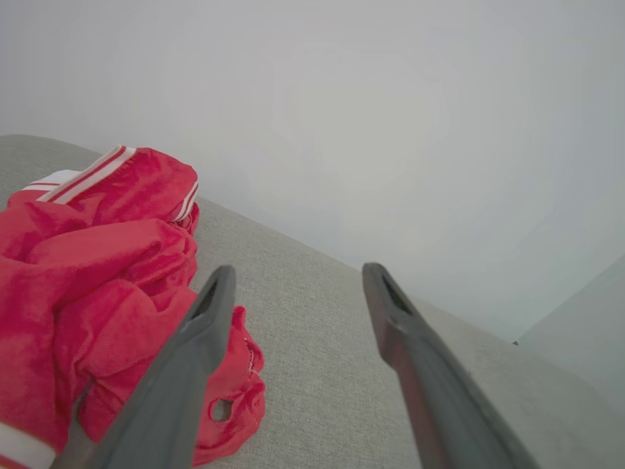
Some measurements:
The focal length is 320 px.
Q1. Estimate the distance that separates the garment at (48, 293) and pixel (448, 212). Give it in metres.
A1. 0.560 metres

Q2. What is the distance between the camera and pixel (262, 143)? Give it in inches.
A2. 19.0 inches

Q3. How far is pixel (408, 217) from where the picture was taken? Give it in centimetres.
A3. 56.4 centimetres

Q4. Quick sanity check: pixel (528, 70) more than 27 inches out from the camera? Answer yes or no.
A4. no

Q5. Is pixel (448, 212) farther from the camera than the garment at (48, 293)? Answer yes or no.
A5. yes

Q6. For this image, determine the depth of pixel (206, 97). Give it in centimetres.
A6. 44.8 centimetres

